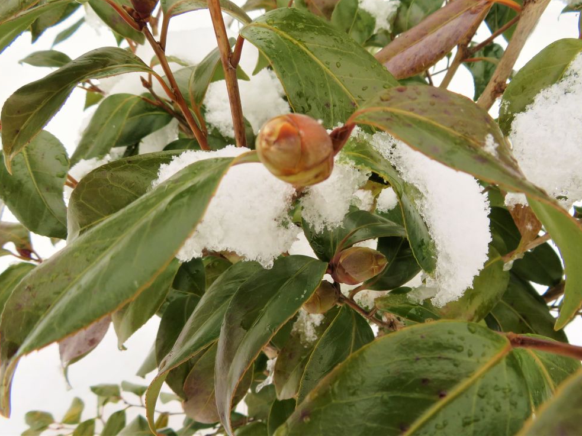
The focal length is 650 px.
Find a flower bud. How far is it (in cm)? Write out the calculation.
Pixel: (296, 149)
Edge pixels: (262, 128), (331, 172)
Size in pixels = √((331 - 262)² + (172 - 128)²) = 82 px
Physical size ≈ 2.1 cm
Depth = focal length × physical size / size in pixels = 650 × 2.1 / 82 = 16.6 cm
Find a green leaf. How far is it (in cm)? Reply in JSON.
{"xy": [104, 266], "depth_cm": 16.3}
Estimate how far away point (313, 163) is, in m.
0.165
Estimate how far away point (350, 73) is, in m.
0.225
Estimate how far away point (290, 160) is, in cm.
16.2
